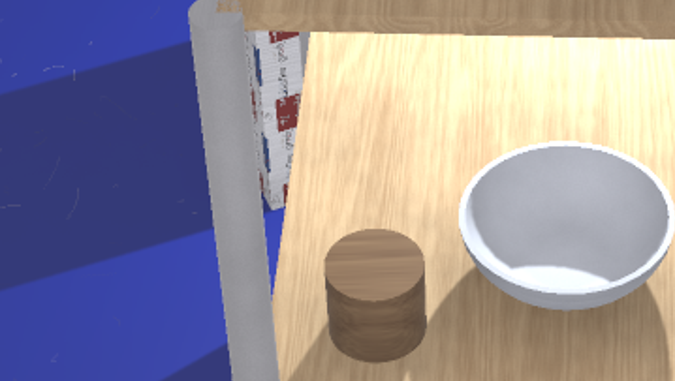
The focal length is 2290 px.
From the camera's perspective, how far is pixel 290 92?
1.345 meters

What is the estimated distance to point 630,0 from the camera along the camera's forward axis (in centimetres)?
84.0

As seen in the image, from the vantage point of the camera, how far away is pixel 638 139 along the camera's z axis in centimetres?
110.4

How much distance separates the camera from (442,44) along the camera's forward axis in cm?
116.2
